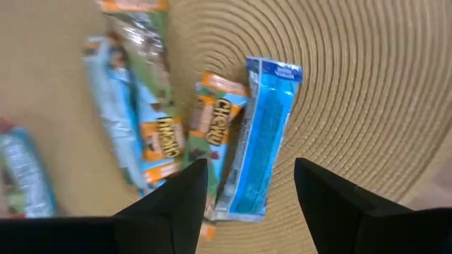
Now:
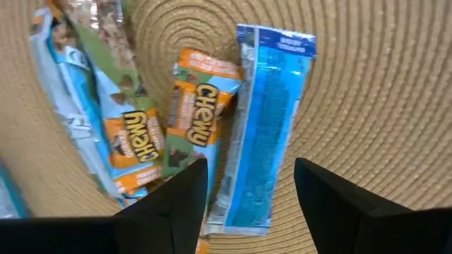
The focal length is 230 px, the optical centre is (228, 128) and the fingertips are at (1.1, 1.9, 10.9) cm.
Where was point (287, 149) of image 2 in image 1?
[280, 149]
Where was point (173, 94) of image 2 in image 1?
[197, 105]
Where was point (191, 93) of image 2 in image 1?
[210, 105]
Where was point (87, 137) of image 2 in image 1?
[125, 137]
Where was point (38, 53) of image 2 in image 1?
[92, 71]
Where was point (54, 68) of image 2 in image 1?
[106, 82]
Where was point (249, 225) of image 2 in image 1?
[248, 212]
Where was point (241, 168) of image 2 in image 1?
[245, 163]
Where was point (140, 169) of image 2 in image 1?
[164, 164]
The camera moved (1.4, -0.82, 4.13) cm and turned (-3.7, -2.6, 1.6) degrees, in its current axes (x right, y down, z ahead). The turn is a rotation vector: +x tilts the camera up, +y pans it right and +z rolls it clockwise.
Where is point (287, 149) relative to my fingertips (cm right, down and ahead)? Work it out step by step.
Same point in image 1: (280, 149)
Lens distortion: small
With the camera's turn undone = (280, 149) rotated by (3.7, 2.6, -1.6) degrees = (291, 133)
Parallax in y = 133 - 149 = -16 px
Pixels from centre = 133 - 128 = 5 px
Depth = (focal length * move down - pixels from centre * move ahead) / parallax = (230 * (-0.82) - 5 * 4.13) / (-16) = (-188.6 - 20.65) / (-16) = -209.25 / (-16) = 13.1 cm
Right of the camera = (x - centre x) * depth / focal length = (287 - 228) * 13.1 / 230 = 3.4 cm
Down from the camera = (y - centre y) * depth / focal length = (149 - 128) * 13.1 / 230 = 1.2 cm
From the fingertips = (right, down, depth) - fingertips = (3.4, 1.2, 13.1) - (1.1, 1.9, 10.9) = (2.3, -0.7, 2.2) cm
Between the fingers? no
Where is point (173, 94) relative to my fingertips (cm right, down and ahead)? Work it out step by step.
Same point in image 1: (197, 105)
Lens distortion: small
With the camera's turn undone = (197, 105) rotated by (3.7, 2.6, -1.6) degrees = (207, 91)
Parallax in x = 207 - 173 = 34 px
Pixels from centre = 207 - 228 = -21 px
Depth = (focal length * move right - pixels from centre * move ahead) / parallax = (230 * 1.4 - (-21) * 4.13) / 34 = (322 - (-86.73)) / 34 = 408.73 / 34 = 12.0 cm
Right of the camera = (x - centre x) * depth / focal length = (173 - 228) * 12.0 / 230 = -2.9 cm
Down from the camera = (y - centre y) * depth / focal length = (94 - 128) * 12.0 / 230 = -1.8 cm
From the fingertips = (right, down, depth) - fingertips = (-2.9, -1.8, 12.0) - (1.1, 1.9, 10.9) = (-4.0, -3.7, 1.1) cm
Between the fingers? no
